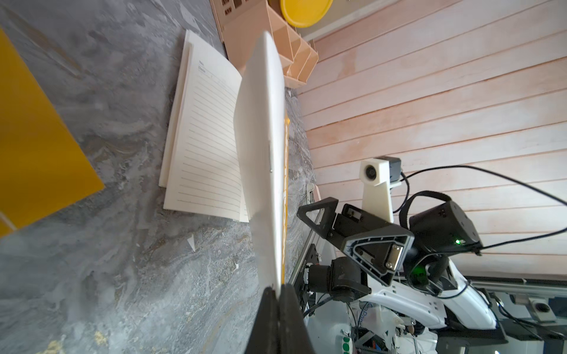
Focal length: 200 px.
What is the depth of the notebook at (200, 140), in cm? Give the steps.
Real size ≈ 22.8 cm
Endpoints: (195, 33), (204, 214)
Size in the image = sqrt((204 - 195)^2 + (214 - 33)^2) = 181 px
Distance from the camera = focal length * real size / size in the image = 200 * 22.8 / 181 = 25.2 cm
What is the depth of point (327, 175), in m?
0.73
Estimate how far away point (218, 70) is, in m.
0.29
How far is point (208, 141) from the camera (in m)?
0.27
